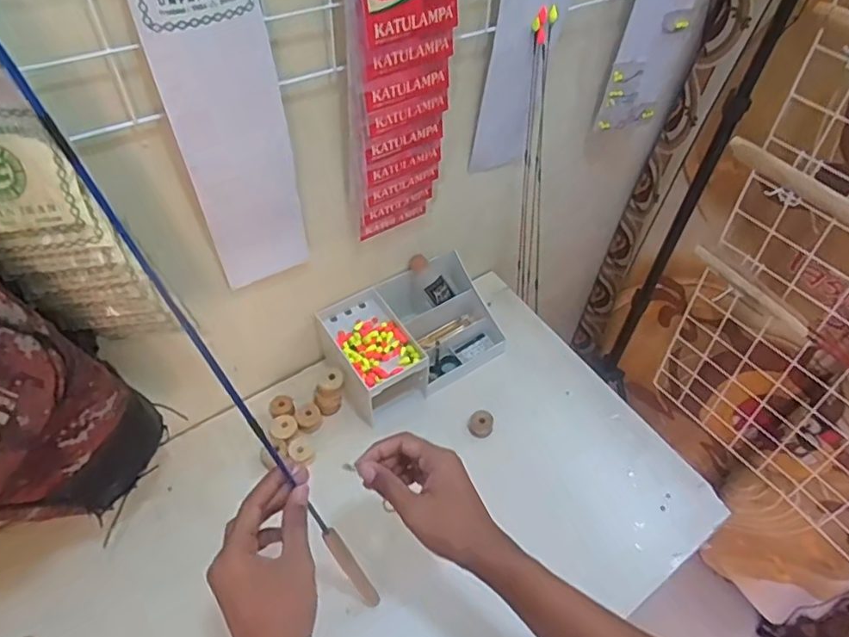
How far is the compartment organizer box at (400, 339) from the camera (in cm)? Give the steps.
Endpoints: (345, 391), (488, 309)
Real span ≈ 23.6 cm
Span in the image = √((488 - 345)² + (391 - 309)²) = 165 px
Focal length ≈ 580 px
Distance = focal length × real span / span in the image = 580 × 23.6 / 165 = 83.0 cm
